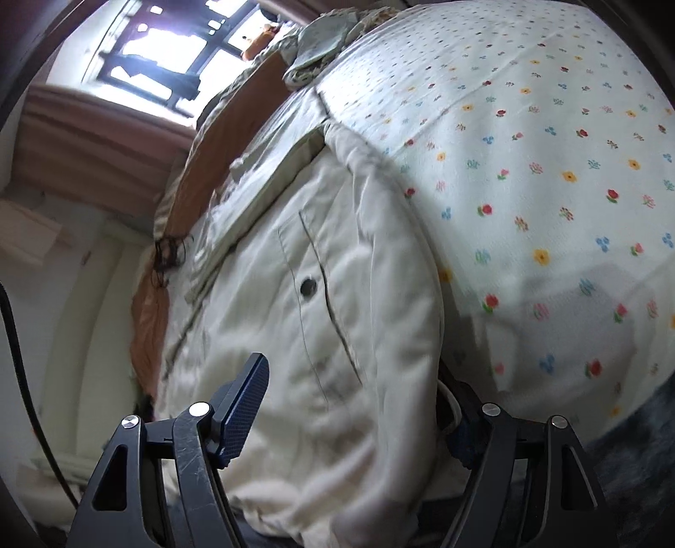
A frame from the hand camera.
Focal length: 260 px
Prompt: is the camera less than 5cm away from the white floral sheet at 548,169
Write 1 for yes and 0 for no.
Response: 0

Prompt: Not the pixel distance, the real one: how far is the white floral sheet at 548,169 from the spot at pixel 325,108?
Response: 32.8cm

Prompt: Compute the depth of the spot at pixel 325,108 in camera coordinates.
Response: 31.2cm

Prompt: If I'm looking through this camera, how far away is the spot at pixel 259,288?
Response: 22.5cm

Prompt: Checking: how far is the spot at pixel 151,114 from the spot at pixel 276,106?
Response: 112.5cm

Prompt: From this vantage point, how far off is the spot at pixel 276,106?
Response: 66.8cm

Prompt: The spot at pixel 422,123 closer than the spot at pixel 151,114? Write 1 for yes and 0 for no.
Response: 1

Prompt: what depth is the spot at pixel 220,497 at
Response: 4.3cm

